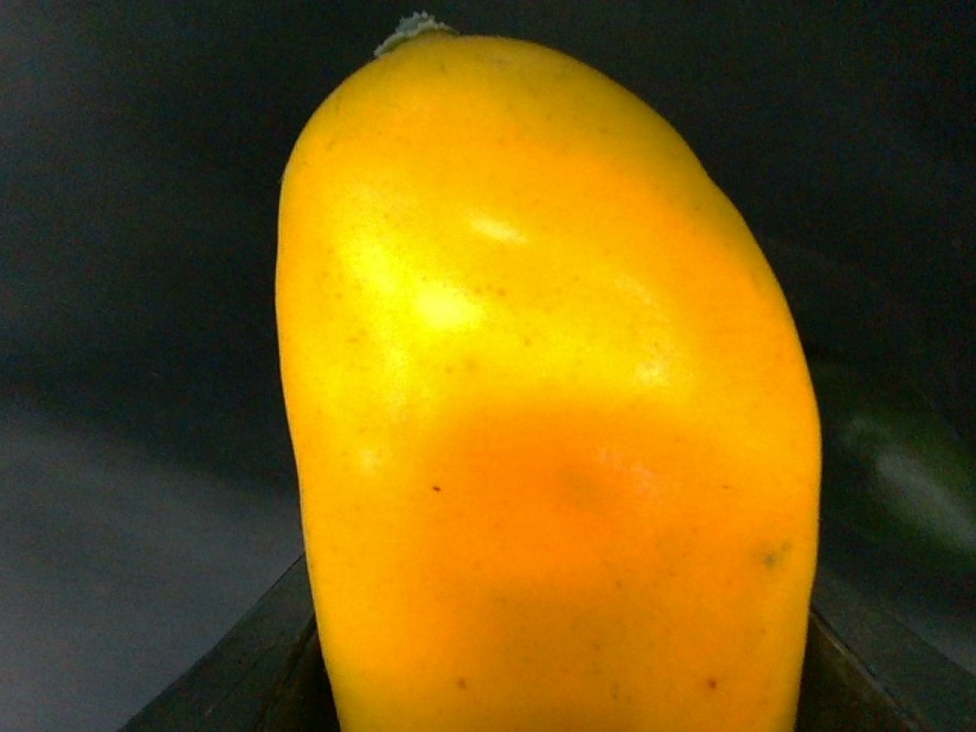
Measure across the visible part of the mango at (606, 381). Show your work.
Actual size ~ 5.8 cm
Endpoints: (282, 381), (809, 381)
Size in pixels = 809 - 282 = 527 px
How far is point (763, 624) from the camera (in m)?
0.06
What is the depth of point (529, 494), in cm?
5.7
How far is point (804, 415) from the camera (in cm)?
6.5
